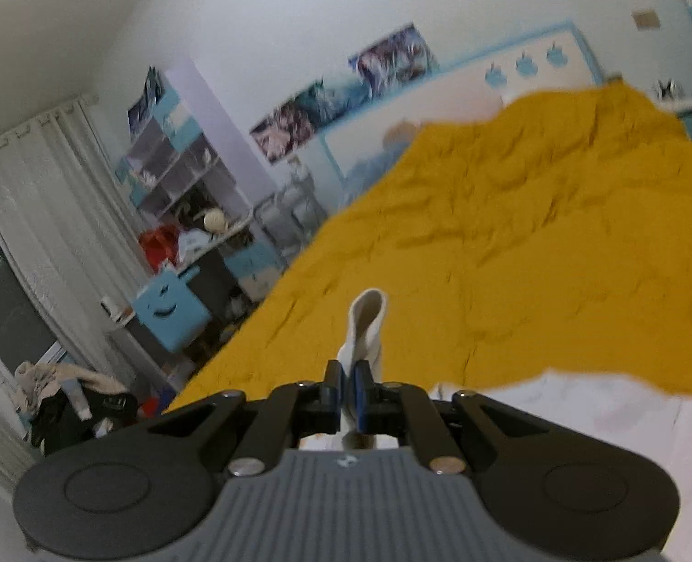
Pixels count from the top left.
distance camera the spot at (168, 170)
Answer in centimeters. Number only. 231.4
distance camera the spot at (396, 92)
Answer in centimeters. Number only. 158.0
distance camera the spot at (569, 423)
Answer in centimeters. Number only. 29.8
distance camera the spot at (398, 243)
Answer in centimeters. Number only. 105.6
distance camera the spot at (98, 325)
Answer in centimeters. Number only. 225.9
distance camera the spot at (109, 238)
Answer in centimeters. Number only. 246.5
